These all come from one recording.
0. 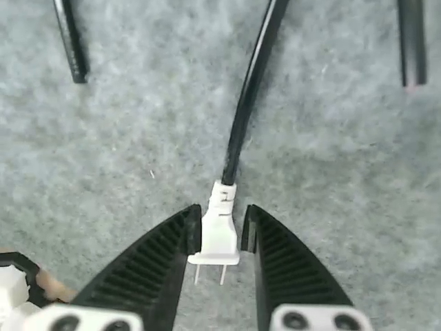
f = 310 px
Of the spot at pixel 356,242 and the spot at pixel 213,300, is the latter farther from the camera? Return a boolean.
True
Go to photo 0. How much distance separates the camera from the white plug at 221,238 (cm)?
14.5 cm
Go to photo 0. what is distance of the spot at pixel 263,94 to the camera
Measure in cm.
11.5 cm
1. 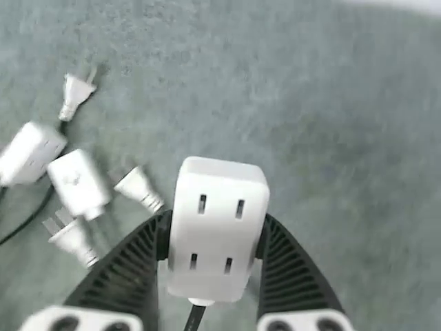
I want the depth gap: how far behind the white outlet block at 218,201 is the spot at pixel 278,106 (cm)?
16.5 cm
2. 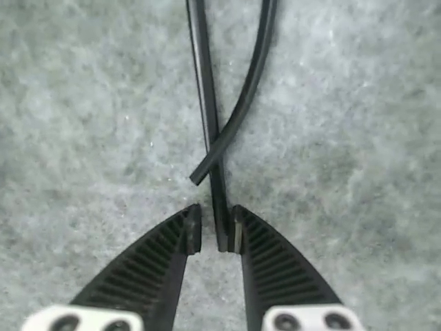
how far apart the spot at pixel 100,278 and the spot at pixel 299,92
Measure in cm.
8.7 cm
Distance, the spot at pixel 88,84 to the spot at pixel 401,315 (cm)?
16.9 cm
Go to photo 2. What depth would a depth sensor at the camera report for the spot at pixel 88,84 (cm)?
11.2 cm
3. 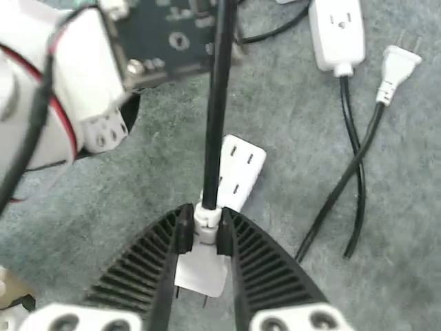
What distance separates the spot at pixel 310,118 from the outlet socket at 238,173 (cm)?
7.6 cm
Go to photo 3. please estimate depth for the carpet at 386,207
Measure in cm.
22.9 cm
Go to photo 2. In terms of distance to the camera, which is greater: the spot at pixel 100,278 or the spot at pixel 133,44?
The spot at pixel 133,44
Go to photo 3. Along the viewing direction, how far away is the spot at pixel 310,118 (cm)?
24.5 cm
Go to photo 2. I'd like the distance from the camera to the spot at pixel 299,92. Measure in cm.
11.1 cm
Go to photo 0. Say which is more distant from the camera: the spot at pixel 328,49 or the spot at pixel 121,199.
The spot at pixel 121,199
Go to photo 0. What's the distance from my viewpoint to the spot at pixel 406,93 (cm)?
11.1 cm
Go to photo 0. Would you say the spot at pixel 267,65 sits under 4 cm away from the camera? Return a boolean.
False
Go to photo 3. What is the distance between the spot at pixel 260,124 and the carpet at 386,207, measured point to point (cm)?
11.0 cm
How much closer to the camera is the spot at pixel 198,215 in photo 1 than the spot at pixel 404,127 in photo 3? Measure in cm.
12.7 cm
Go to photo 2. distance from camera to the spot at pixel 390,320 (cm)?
14.8 cm
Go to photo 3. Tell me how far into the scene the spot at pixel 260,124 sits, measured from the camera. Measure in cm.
24.4 cm
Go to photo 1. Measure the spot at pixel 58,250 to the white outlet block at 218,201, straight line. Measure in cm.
23.1 cm
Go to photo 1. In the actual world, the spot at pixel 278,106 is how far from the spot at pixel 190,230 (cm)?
18.9 cm
